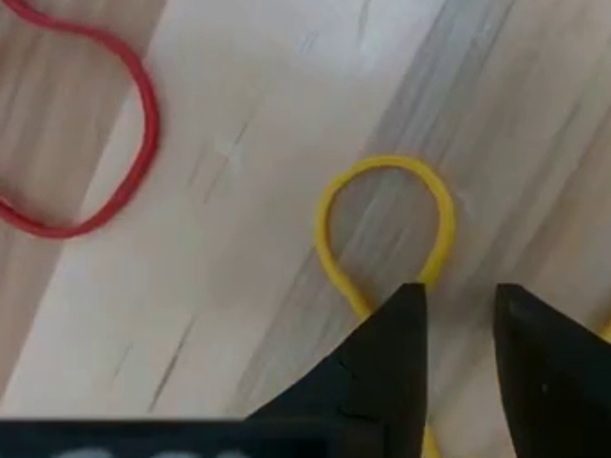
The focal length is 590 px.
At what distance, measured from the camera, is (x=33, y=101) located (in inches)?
4.54

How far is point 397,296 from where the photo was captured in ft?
0.323

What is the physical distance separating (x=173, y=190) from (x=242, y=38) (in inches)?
1.19

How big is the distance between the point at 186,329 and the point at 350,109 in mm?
53

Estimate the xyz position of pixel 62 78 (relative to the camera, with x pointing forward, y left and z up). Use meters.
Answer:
(0.112, 0.043, 0.027)

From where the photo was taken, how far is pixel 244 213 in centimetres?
10.9

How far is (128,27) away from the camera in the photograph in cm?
10.7

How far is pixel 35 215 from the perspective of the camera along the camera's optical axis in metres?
0.121

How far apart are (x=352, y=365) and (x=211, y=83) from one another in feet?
0.187

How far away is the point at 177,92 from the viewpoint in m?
0.107

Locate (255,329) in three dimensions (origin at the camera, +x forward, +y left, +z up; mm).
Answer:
(115, 9, -19)

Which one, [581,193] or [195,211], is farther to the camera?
[195,211]

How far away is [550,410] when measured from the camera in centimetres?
7.2

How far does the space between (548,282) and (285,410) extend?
0.181ft

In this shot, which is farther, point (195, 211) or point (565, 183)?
point (195, 211)

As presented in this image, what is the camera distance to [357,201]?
0.337ft

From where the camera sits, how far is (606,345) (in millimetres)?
74

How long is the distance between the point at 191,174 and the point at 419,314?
4.8 centimetres

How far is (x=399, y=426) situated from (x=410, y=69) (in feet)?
0.189

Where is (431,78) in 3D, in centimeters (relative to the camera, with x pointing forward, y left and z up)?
(9.4, -2.1, 2.5)
